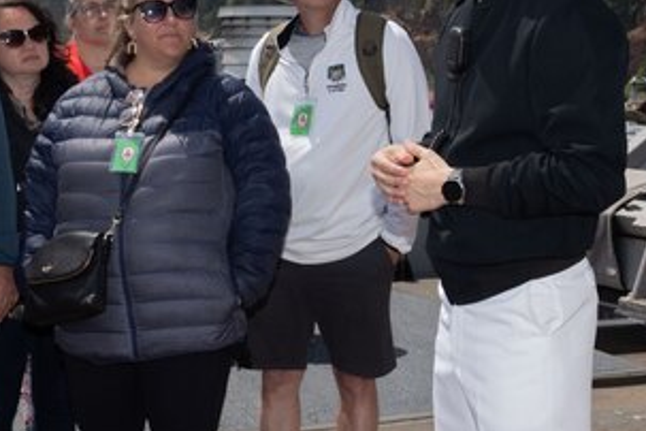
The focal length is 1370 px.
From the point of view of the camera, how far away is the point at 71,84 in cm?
493

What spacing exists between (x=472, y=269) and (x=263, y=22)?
530 inches

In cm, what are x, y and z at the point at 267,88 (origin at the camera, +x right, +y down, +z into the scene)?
(-19, -43, 458)

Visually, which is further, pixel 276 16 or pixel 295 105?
pixel 276 16

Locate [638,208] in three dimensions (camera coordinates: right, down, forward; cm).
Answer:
(186, -5, 818)

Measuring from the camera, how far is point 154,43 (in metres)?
3.87

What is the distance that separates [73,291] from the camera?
3.66 metres

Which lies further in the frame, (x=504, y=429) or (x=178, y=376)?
(x=178, y=376)

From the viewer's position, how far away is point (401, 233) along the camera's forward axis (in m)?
4.42

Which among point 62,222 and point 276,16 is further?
point 276,16

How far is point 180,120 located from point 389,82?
0.89 metres

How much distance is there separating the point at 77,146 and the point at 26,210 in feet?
1.00

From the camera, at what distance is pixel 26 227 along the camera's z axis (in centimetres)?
403

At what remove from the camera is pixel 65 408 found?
461cm

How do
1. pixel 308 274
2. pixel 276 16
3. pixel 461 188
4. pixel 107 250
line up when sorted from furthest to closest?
pixel 276 16, pixel 308 274, pixel 107 250, pixel 461 188

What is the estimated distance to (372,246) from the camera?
4489 millimetres

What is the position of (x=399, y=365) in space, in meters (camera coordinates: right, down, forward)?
(0.39, 0.77, 7.14)

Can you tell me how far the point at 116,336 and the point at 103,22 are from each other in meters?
2.26

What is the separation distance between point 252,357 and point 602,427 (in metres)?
2.40

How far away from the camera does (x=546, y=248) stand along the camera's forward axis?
286cm

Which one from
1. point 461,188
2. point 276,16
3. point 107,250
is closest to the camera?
point 461,188

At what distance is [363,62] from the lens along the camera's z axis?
4.44 meters

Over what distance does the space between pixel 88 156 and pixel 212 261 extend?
46 cm
